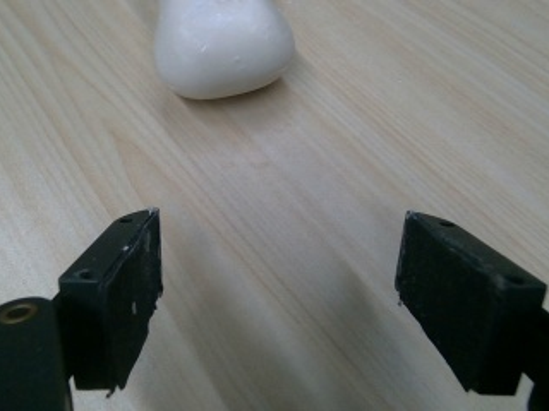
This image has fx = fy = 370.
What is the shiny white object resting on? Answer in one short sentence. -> The shiny white object is resting on a flat, wood-look surface.
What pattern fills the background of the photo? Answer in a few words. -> Light wood grain
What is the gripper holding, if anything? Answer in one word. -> Nothing
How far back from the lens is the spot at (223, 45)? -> 125 mm, roughly.
